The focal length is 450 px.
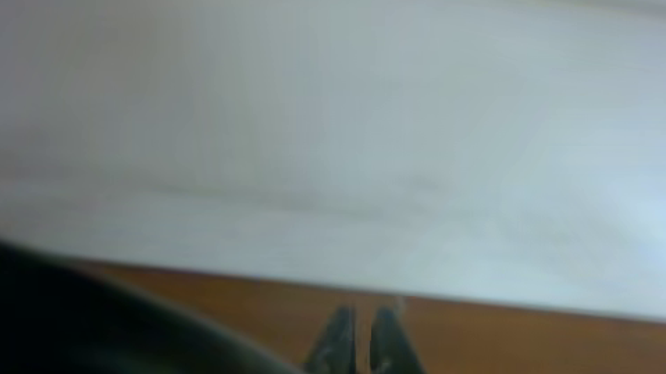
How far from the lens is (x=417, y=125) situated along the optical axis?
15.68 inches

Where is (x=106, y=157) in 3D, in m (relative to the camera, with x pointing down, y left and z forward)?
(-0.029, 0.217, 0.453)

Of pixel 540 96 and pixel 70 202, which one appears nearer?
pixel 540 96

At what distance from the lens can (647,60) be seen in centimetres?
33.7

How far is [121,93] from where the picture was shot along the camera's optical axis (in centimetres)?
40.3

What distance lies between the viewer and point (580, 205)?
1.458 feet

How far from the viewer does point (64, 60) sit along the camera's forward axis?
38.7 cm

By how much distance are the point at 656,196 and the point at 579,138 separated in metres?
0.124

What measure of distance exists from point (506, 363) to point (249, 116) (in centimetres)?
37.0

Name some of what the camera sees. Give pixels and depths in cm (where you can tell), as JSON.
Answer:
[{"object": "white wall", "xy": [371, 127], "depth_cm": 40.4}, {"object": "blurred dark cord", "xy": [92, 334]}]

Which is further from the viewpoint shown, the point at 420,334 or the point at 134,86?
the point at 420,334

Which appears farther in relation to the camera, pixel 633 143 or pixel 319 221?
pixel 319 221

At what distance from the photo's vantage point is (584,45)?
0.334m

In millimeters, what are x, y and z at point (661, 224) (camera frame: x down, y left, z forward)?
(41, -352, 453)

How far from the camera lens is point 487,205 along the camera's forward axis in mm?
454

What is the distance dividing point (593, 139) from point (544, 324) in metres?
0.239

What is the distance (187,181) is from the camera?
1.527 ft

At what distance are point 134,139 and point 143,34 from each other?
0.362 ft
